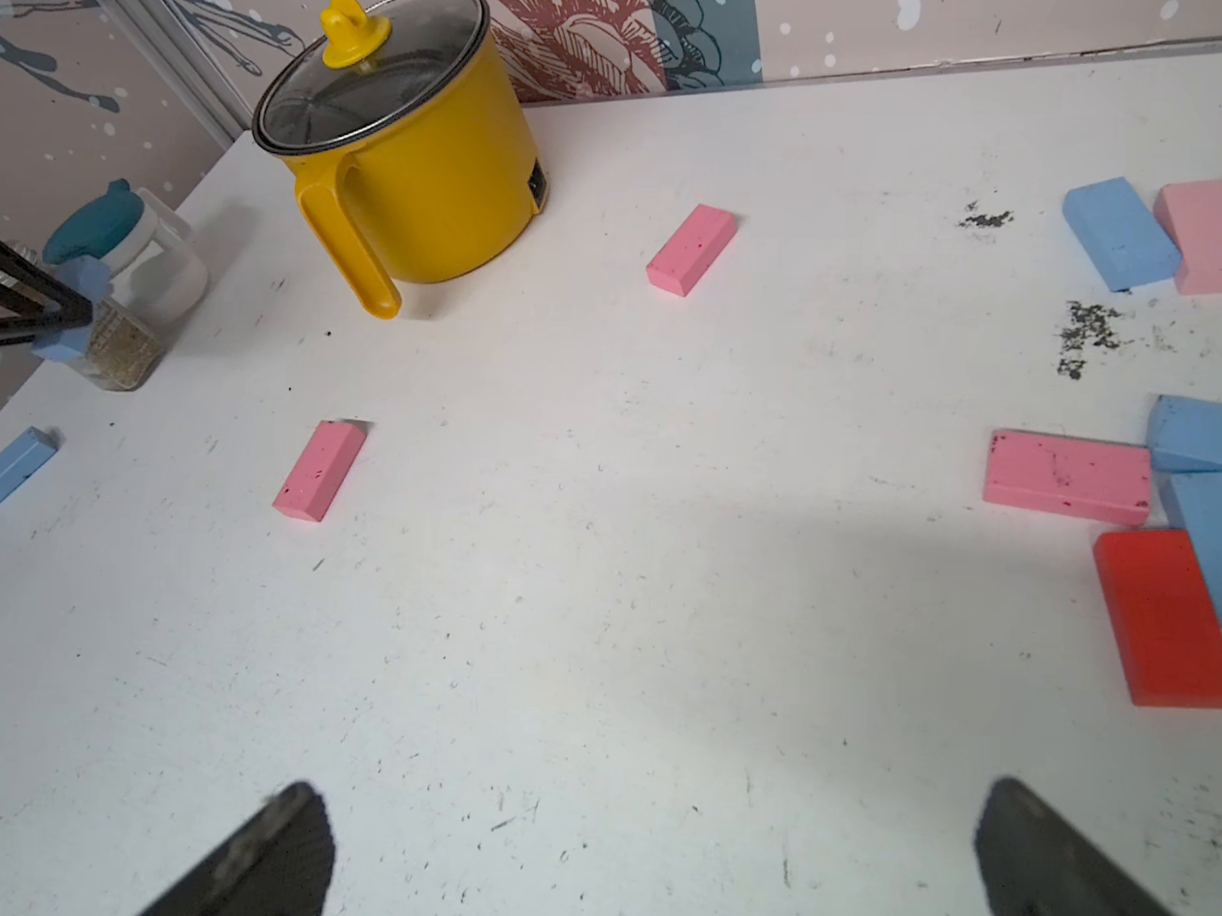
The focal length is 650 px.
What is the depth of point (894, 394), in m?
0.34
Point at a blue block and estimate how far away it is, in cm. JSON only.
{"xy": [1211, 503], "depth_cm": 26.0}
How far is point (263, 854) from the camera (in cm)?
8.0
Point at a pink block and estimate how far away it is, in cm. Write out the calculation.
Location: (1056, 474)
Endpoints: (1065, 514), (1075, 439)
Size in the image = √((1075 − 1065)² + (514 − 439)²) = 76 px
Real size ≈ 3.2 cm
Depth = focal length × real size / size in the image = 650 × 3.2 / 76 = 27.4 cm
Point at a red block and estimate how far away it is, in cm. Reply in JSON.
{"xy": [1172, 648], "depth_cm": 23.9}
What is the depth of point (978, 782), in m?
0.25
